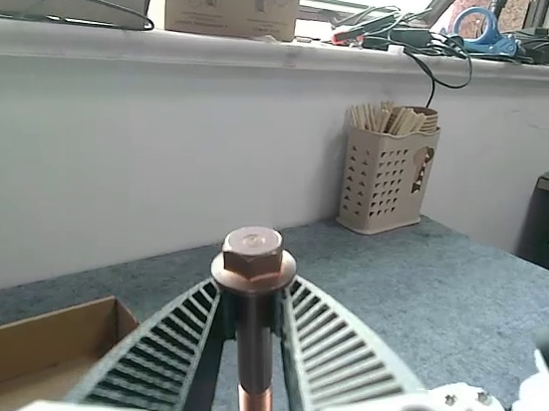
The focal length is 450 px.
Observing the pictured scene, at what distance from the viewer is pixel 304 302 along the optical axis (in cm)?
11.2

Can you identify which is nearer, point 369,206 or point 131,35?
point 131,35

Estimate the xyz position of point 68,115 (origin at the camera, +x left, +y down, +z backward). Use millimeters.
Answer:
(207, -90, -446)

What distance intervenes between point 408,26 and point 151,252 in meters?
0.54

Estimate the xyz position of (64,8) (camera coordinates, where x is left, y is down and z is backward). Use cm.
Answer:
(18.3, -17.2, -39.0)

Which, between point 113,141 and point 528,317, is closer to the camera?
point 113,141

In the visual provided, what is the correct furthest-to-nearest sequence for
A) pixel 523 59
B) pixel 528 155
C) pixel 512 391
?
pixel 528 155 → pixel 523 59 → pixel 512 391

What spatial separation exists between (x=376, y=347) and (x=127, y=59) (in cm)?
41.9

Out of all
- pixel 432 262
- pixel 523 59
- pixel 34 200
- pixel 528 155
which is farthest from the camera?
pixel 528 155

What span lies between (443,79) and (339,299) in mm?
444

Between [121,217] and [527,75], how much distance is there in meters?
0.80

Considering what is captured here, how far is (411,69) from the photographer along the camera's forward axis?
69.5cm

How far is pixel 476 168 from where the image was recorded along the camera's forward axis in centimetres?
91.8

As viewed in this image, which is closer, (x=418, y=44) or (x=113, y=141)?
(x=113, y=141)

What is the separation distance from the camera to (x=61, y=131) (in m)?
0.45

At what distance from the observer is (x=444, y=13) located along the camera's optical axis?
1297 millimetres

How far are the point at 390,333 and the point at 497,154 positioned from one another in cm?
63.1

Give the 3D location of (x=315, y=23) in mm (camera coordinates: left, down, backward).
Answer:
(-96, -429, -1076)

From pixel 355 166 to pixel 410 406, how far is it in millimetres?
622

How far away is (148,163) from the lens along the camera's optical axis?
51.6 cm

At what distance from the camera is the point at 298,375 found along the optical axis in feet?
0.30

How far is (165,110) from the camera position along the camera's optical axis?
1.658 feet

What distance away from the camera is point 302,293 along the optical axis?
116 millimetres
